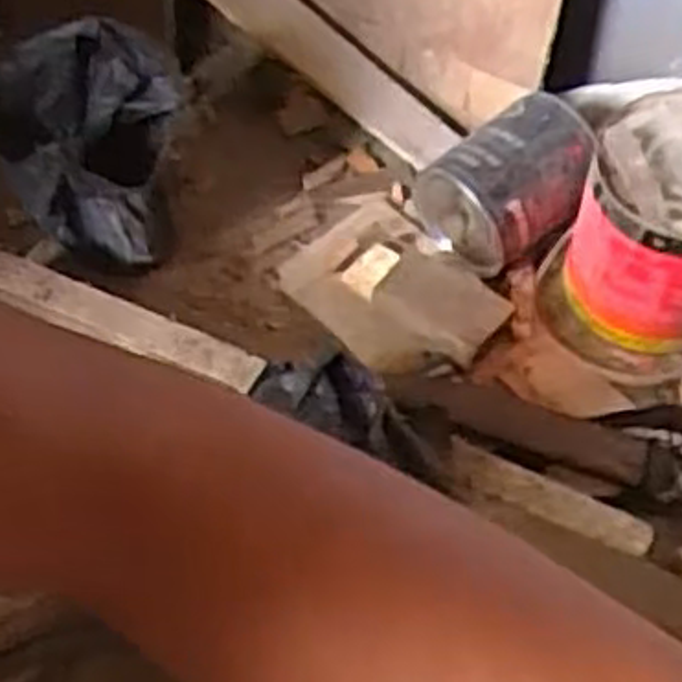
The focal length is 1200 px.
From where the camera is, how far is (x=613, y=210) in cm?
94.6

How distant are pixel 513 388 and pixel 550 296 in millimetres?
85

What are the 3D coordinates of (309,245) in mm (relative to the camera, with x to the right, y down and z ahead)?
(-28, -85, 1073)

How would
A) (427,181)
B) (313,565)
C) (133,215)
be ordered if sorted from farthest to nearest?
(427,181)
(133,215)
(313,565)

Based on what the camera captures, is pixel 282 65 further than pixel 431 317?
Yes

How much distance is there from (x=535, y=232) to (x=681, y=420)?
0.634 feet

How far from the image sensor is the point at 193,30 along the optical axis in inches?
48.10

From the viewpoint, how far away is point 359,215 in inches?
42.92

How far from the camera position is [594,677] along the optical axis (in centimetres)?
27.8

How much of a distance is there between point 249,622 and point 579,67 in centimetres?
92.2

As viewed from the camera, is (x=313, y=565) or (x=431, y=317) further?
(x=431, y=317)

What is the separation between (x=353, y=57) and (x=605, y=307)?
1.148 feet

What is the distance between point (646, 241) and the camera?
928 millimetres

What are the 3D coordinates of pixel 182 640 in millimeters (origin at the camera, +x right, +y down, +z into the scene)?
(-39, 75, 293)

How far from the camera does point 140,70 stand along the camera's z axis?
916 mm

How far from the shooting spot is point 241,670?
29.1 cm

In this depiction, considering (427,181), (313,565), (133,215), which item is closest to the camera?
(313,565)

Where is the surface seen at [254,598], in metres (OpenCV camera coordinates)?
(-0.021, 0.061, 0.282)

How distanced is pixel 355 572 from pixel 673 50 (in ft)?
2.948

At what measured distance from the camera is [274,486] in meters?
0.287

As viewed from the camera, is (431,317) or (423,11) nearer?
(431,317)

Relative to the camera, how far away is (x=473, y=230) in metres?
1.036

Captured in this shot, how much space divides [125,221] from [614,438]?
1.383 ft
